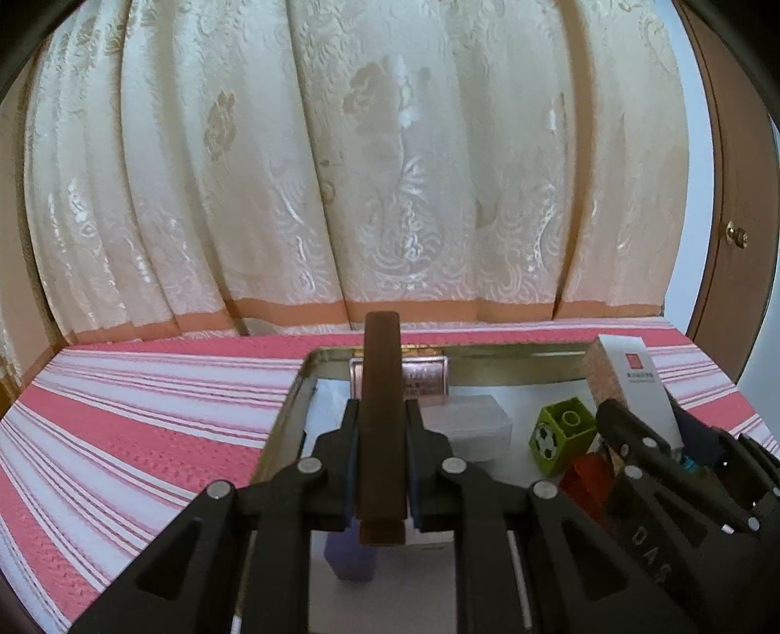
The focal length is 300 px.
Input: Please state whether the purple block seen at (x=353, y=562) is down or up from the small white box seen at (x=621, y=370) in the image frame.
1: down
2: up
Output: 1: down
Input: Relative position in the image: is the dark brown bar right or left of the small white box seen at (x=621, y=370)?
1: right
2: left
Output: 2: left
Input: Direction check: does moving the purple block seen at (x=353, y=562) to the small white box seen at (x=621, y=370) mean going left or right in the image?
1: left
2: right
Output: 2: right
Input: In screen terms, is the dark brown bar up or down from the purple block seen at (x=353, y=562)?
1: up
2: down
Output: 1: up
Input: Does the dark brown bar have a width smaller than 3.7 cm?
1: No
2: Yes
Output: 2: Yes
